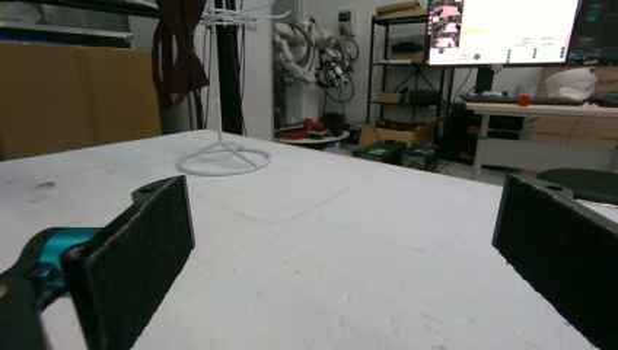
Which is further into the scene, the point at (x=187, y=234) or the bright monitor at (x=503, y=28)? the bright monitor at (x=503, y=28)
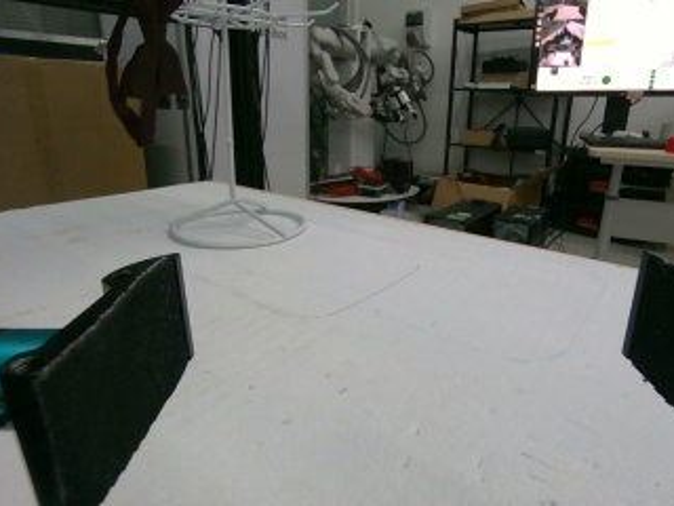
Which is further into the scene, the monitor at (x=643, y=41) or the point at (x=386, y=192)? the point at (x=386, y=192)
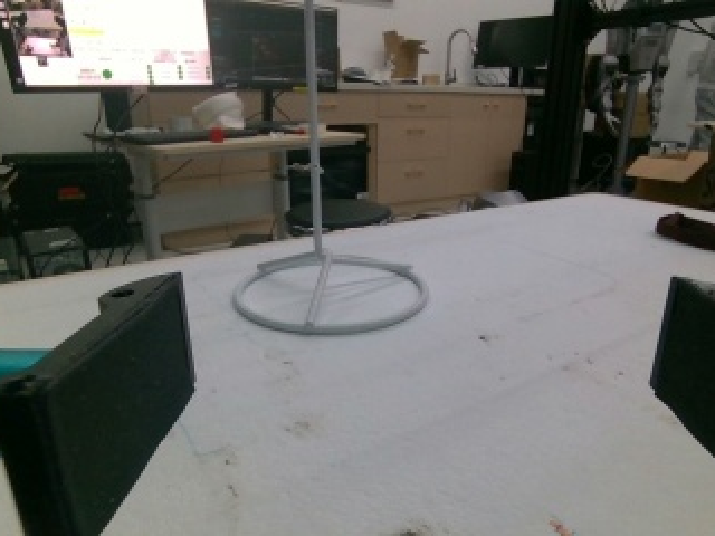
Which is further into the scene, the point at (x=59, y=110) or the point at (x=293, y=505)? the point at (x=59, y=110)
